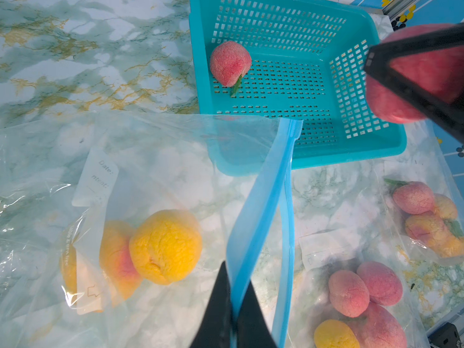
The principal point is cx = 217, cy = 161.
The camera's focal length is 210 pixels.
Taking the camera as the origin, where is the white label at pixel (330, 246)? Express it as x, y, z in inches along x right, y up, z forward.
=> (7.5, -6.5, 15.4)
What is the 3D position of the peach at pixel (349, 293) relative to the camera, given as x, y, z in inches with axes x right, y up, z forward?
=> (7.4, -8.2, 13.0)
